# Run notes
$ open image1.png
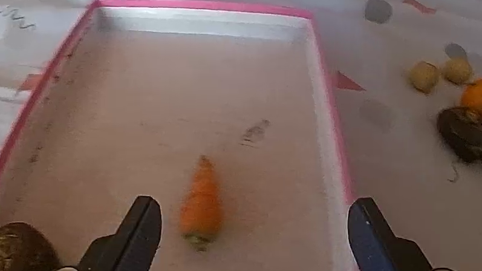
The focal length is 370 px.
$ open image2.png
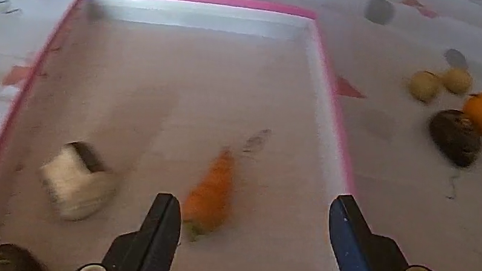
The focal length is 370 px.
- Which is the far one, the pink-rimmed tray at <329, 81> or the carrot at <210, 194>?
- The pink-rimmed tray.
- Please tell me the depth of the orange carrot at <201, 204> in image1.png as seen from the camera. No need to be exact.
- 7 inches.
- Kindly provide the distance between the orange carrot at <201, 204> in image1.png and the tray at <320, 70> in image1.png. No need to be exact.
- 5 inches.
